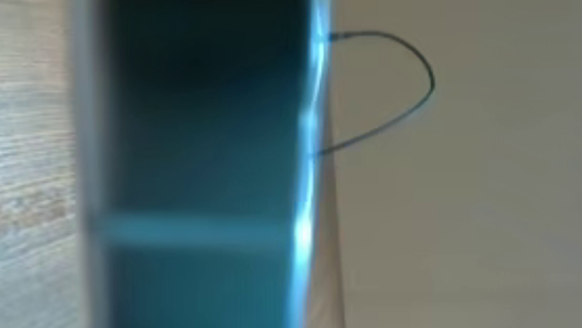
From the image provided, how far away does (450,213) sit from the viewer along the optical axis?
3.361ft

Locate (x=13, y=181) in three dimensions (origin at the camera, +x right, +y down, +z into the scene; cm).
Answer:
(-12.5, 0.8, 29.6)

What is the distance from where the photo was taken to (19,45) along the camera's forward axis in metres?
0.303

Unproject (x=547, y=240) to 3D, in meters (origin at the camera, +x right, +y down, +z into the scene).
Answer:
(0.349, 0.103, 0.998)

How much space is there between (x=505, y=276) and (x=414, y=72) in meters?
0.315

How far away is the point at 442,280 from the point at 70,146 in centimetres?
79.1

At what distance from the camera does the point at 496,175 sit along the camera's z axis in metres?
1.003

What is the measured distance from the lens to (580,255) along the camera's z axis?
99.1 cm

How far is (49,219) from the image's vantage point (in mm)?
323

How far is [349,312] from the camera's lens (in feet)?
3.545

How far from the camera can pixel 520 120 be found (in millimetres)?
987

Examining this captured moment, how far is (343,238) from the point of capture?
3.513 feet

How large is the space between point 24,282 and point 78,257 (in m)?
0.048

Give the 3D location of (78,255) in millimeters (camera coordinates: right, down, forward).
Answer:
(-111, 47, 348)

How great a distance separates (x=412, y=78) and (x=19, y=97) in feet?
2.578

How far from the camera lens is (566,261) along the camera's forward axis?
3.267ft
